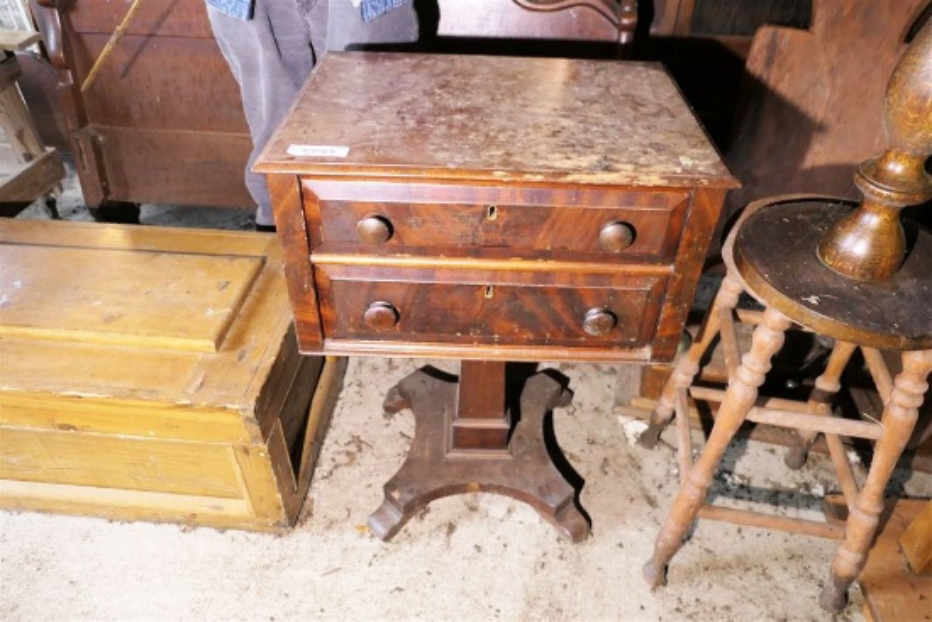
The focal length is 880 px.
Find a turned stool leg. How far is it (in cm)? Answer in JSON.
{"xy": [717, 441], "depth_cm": 126.8}
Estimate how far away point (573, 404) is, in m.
1.77
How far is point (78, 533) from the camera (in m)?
1.50
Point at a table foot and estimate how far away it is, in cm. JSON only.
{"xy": [478, 465], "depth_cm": 154.1}
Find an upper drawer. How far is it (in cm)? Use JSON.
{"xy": [493, 221], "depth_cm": 109.1}
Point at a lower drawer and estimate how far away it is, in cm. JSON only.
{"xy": [487, 307], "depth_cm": 117.5}
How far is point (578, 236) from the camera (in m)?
1.10
